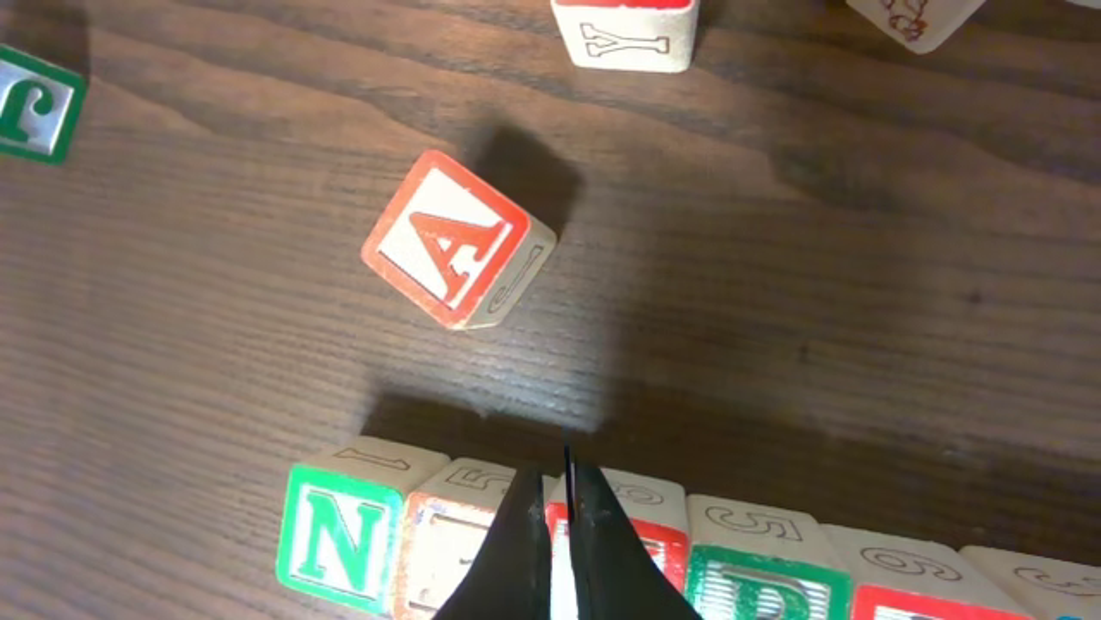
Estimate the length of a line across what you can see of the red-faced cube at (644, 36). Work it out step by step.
Actual span ≈ 3.0 cm
Edge pixels: (563, 36), (694, 36)
Span in pixels = 694 - 563 = 131 px
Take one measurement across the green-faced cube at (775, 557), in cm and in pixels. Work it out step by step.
Actual span ≈ 2.8 cm
Edge pixels: (690, 557), (835, 557)
Span in pixels = 835 - 690 = 145 px
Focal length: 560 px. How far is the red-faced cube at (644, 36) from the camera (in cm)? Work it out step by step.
Depth = focal length × actual span / span in pixels = 560 × 3.0 / 131 = 12.8 cm
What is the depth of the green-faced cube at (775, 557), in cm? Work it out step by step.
Depth = focal length × actual span / span in pixels = 560 × 2.8 / 145 = 10.8 cm
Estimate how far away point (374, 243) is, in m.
0.12
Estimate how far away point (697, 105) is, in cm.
13.9
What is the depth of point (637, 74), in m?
0.14
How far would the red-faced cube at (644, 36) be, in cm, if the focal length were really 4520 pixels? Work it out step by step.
Depth = focal length × actual span / span in pixels = 4520 × 3.0 / 131 = 103.5 cm
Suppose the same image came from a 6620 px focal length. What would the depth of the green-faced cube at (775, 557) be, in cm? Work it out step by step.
Depth = focal length × actual span / span in pixels = 6620 × 2.8 / 145 = 127.8 cm
